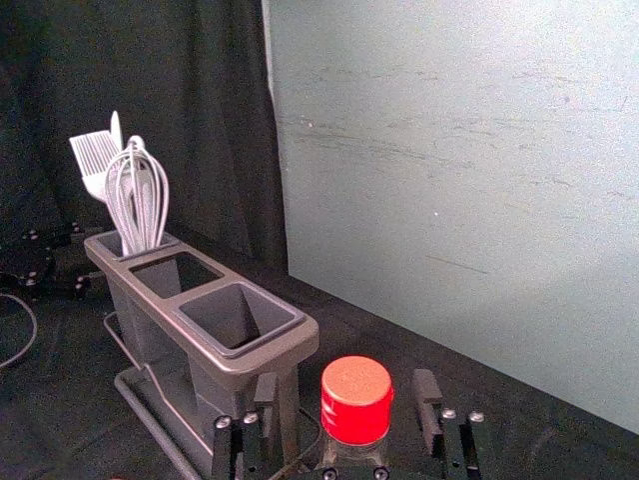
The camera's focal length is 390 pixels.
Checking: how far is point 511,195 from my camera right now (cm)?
Around 64.0 centimetres.
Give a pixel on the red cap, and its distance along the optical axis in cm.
356,398, 15.4 centimetres
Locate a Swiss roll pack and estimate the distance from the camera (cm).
I can't answer that: there isn't a Swiss roll pack in the photo.
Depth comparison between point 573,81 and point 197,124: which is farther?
Point 197,124 is the more distant one.
